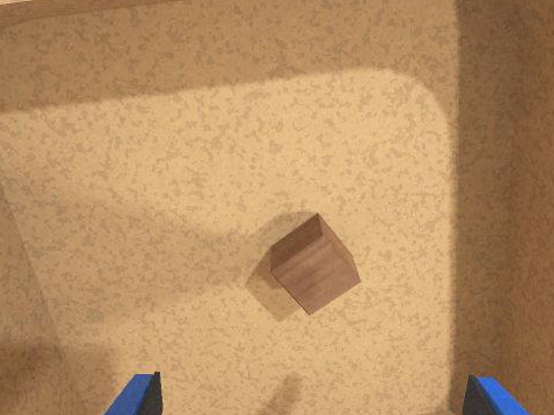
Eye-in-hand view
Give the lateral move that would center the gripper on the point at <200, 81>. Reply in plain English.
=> Roughly 4.3 cm to the left.
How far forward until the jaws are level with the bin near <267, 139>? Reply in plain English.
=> Looks like 9.3 cm.
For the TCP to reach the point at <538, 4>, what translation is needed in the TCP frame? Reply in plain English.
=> To get to the point at <538, 4>: 8.2 cm to the right, 10.8 cm up and 6.9 cm forward.
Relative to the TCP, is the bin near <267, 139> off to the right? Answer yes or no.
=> No
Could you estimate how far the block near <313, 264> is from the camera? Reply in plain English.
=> I'd estimate 18.8 cm.
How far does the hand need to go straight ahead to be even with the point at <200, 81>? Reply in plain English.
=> About 9.2 cm along the axis.
